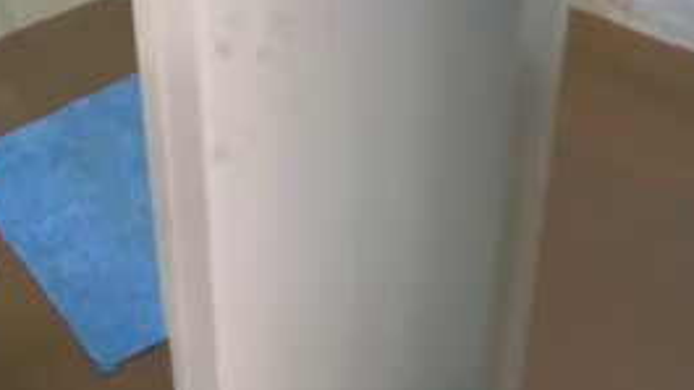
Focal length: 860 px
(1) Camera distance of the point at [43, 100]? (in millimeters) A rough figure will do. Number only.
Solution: 737
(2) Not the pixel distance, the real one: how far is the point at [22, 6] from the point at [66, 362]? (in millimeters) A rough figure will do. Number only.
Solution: 1377
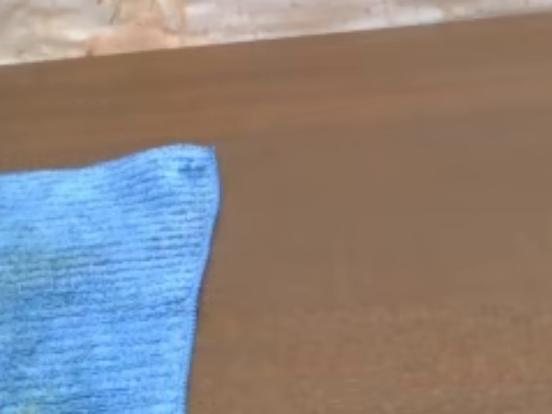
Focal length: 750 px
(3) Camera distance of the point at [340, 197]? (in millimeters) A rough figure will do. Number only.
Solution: 420
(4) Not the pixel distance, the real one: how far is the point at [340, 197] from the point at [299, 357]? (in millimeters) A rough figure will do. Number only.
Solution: 117
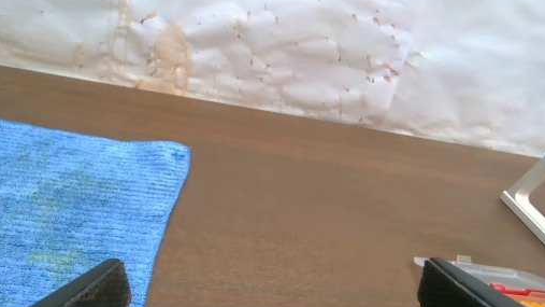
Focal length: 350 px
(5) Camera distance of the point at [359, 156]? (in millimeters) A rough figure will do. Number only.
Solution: 538
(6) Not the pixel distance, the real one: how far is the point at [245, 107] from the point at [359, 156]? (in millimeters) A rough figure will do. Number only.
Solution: 213
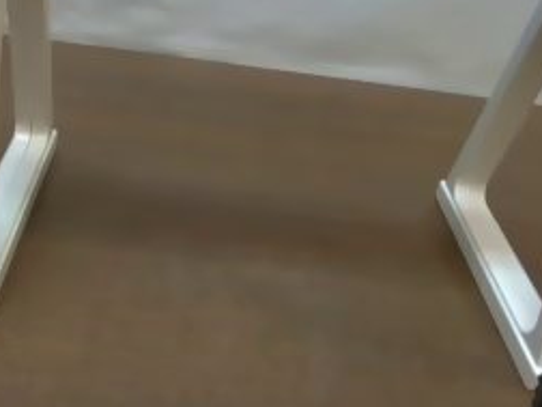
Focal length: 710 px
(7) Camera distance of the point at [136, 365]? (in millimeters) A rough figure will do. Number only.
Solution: 317
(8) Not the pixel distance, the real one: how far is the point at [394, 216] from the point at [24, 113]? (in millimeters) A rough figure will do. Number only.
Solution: 240
